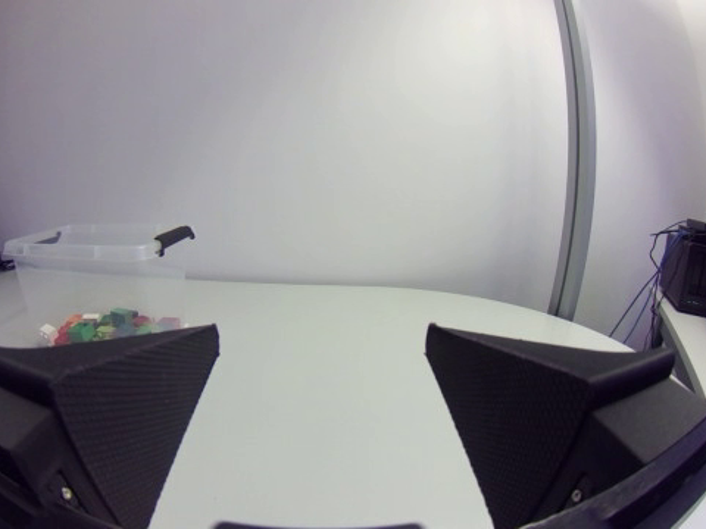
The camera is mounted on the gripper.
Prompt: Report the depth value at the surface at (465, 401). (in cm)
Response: Somewhere near 8.1 cm.

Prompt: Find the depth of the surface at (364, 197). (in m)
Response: Looks like 0.781 m.

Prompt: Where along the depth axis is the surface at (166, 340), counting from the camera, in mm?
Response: 69 mm, roughly.

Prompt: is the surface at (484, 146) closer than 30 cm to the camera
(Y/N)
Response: N

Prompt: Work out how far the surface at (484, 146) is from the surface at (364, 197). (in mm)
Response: Approximately 345 mm.

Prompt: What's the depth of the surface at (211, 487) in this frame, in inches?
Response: About 8.9 in from the camera.

